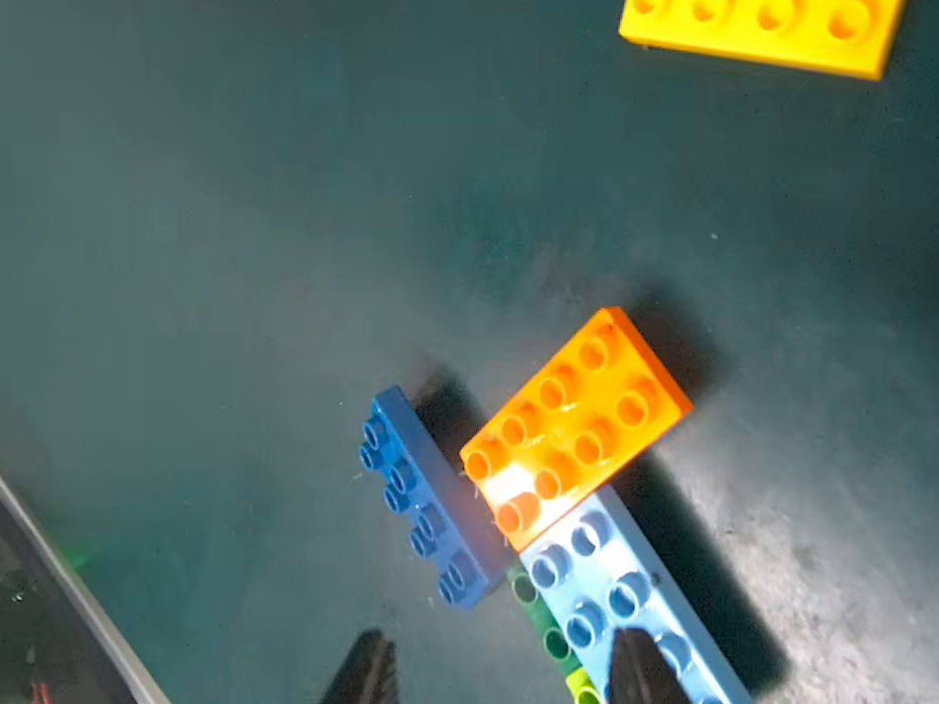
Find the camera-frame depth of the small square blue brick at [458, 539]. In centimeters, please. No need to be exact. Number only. 20
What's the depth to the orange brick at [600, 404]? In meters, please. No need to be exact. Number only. 0.18
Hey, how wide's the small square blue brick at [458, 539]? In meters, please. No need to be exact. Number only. 0.02
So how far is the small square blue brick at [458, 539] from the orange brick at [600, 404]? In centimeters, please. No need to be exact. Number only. 6
